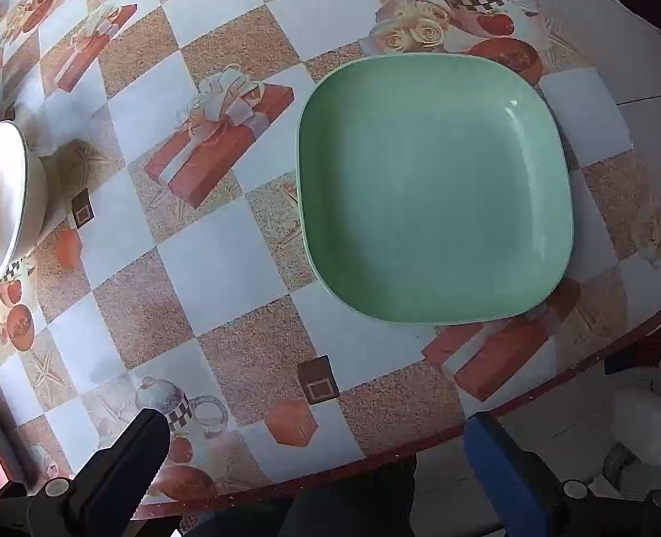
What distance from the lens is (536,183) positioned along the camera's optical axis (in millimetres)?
171

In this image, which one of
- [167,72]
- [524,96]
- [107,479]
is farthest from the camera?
[167,72]

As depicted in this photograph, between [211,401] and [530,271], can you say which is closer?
[530,271]

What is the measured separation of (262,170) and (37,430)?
12.05 inches

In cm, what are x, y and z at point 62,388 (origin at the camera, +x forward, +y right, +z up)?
(20.9, -21.3, -8.9)

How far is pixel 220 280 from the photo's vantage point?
19.5cm

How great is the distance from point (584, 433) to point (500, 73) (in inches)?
41.39

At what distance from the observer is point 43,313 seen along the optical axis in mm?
207

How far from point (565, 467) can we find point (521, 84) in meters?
1.09

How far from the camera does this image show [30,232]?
0.585 feet

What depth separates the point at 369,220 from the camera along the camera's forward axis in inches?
7.29

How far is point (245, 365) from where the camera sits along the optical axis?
0.644 ft

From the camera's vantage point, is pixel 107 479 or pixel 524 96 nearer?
pixel 107 479

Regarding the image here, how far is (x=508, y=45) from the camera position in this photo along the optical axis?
177 millimetres

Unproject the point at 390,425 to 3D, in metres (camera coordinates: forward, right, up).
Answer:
(0.191, 0.036, -0.091)

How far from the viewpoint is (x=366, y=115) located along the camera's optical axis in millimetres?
180

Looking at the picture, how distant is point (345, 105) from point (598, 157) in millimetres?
166

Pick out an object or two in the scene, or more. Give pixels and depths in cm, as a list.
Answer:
- green plate (432, 187): 18.3 cm
